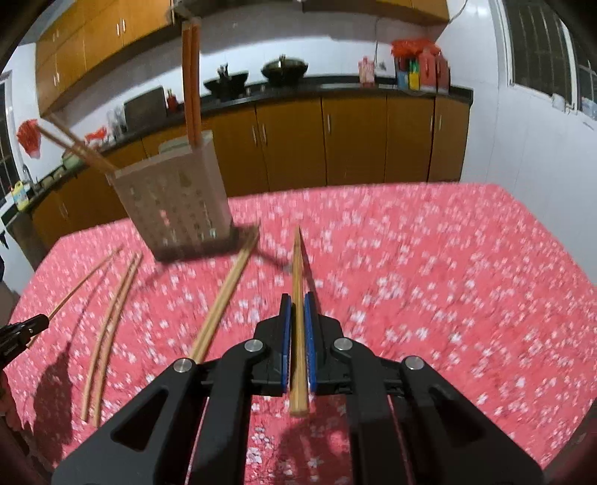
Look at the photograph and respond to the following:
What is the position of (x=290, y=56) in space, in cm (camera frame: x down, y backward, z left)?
(-142.4, -134.5, 5.9)

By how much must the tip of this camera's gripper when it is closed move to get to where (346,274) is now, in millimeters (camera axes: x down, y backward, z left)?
(-2, -115, -51)

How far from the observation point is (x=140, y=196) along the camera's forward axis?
0.720 feet

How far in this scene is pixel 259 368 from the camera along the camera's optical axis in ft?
0.230

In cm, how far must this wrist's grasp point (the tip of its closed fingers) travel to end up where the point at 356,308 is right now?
9.9

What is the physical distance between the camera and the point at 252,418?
0.447 ft

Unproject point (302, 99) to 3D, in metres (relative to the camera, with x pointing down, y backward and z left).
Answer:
(-0.810, -1.123, -0.026)

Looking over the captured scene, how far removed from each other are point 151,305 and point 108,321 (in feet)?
0.247

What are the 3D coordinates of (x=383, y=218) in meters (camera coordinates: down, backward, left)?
(-0.034, -0.318, -0.123)

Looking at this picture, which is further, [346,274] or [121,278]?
[121,278]

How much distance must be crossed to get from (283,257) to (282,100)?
117.4 centimetres

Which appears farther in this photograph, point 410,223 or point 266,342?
point 410,223

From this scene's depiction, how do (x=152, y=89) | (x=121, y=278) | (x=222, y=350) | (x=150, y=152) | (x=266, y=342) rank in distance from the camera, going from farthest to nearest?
1. (x=152, y=89)
2. (x=150, y=152)
3. (x=121, y=278)
4. (x=222, y=350)
5. (x=266, y=342)

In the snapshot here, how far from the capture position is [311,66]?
1.411 metres

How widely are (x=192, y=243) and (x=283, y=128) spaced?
1.155 metres

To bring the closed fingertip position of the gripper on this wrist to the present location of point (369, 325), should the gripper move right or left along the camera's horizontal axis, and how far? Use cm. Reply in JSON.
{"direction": "right", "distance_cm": 6.3}

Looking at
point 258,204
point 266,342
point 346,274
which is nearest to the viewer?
point 266,342

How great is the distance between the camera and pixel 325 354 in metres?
0.077

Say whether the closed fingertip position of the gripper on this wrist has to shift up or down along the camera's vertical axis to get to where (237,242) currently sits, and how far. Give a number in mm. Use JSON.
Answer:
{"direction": "up", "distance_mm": 37}

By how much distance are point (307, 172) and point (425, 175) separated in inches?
35.39

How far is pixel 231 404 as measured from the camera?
5.0 cm

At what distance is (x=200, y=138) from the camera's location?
0.197 metres

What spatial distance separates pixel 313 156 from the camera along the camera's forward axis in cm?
135.8

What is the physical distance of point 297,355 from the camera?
0.295 ft

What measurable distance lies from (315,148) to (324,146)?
5.9 cm

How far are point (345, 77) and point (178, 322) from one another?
195.5 cm

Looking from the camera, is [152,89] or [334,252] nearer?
[334,252]
